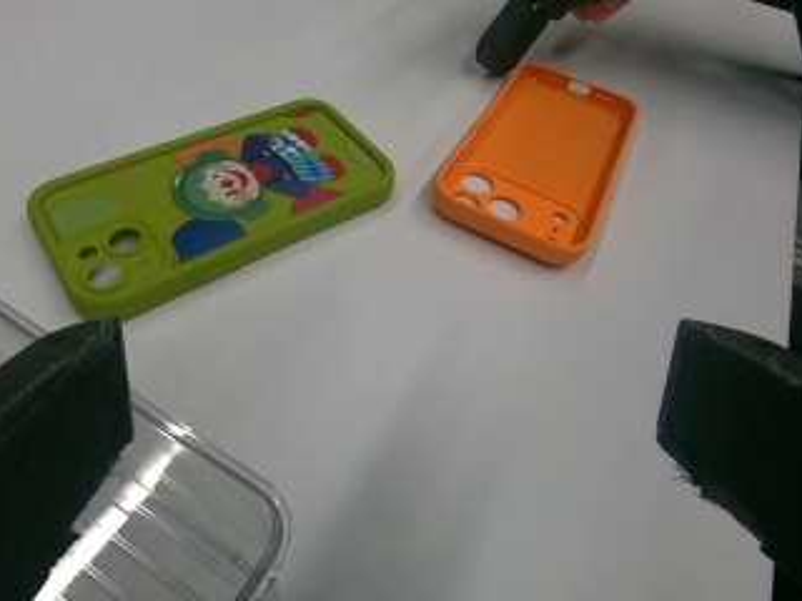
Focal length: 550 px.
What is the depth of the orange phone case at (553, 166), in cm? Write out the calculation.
Actual size ≈ 7.6 cm
Edge pixels: (472, 130), (611, 193)
Apparent size = √((611 − 472)² + (193 − 130)²) = 153 px
Distance = focal length × actual size ÷ apparent size = 550 × 7.6 ÷ 153 = 27.3 cm
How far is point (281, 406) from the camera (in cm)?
19.3
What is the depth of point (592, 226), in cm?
25.1
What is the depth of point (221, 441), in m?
0.183
